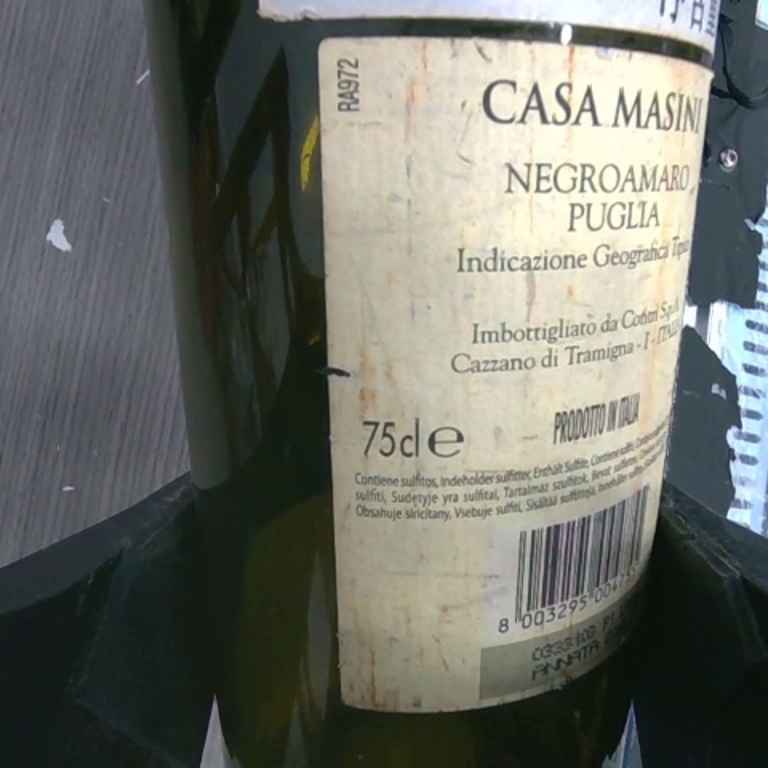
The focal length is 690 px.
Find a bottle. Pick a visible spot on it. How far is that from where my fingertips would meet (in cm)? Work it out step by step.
Where the fingertips would meet: pixel (421, 471), depth ≈ 14.9 cm
Bottle: pixel (431, 152), depth ≈ 6.6 cm
Ahead = object depth - fingertip depth = 6.6 - 14.9 = -8.3 cm
Right of the fingertips ≈ 0.2 cm
Down from the fingertips ≈ -4.0 cm
Total distance = sqrt(ahead^2 + right^2 + down^2) = sqrt((-8.3)^2 + 0.2^2 + (-4.0)^2) = 9.2 cm
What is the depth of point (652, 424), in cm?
8.9
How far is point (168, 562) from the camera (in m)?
0.091
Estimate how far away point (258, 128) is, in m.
0.069
